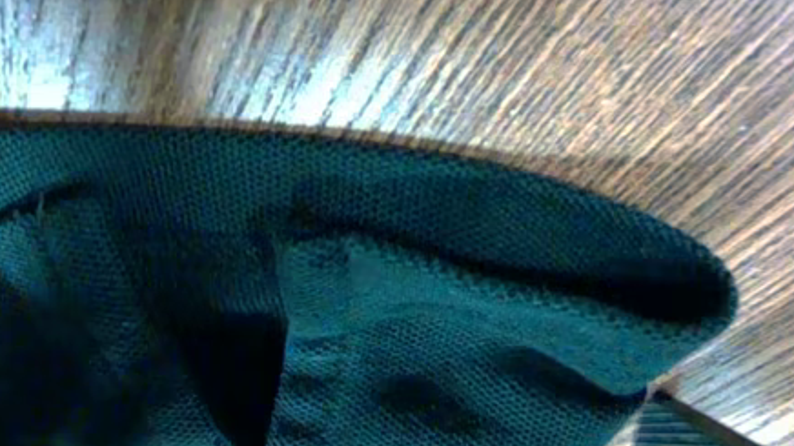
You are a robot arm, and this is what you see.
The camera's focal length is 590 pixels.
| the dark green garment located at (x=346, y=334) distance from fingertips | 0.9 in |
